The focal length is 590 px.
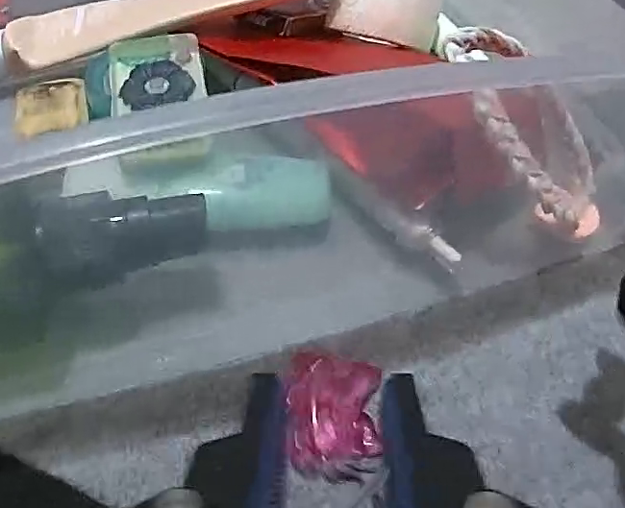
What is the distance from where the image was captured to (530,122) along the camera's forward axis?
0.099 metres

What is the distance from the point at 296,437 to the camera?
12.1cm

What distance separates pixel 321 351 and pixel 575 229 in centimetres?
7.4

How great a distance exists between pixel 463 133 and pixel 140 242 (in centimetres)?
5.5

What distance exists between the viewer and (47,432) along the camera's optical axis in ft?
0.387

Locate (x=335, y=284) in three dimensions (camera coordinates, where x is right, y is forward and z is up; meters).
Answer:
(0.005, 0.122, -0.006)

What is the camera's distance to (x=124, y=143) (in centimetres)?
7.3

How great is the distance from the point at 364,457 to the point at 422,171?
61 mm

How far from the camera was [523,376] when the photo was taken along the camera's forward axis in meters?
0.136

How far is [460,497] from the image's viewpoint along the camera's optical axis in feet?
0.271

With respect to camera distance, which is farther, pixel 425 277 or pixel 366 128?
pixel 425 277

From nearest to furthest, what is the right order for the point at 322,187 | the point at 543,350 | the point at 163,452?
the point at 322,187, the point at 163,452, the point at 543,350

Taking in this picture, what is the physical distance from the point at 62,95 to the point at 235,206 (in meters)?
0.114

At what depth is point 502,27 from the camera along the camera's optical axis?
20.8 cm

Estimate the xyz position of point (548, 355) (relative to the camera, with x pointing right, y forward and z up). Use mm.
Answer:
(60, 140, -26)

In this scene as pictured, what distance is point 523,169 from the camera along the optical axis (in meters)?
0.111

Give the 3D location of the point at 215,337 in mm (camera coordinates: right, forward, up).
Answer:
(-20, 122, -17)

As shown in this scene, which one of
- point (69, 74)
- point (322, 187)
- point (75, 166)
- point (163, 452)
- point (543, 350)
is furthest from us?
point (69, 74)

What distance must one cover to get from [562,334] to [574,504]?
0.047 meters

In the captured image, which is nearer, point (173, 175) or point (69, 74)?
point (173, 175)

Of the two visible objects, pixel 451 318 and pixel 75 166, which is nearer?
pixel 75 166

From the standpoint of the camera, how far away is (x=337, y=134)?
85 millimetres

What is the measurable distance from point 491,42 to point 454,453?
0.113 metres
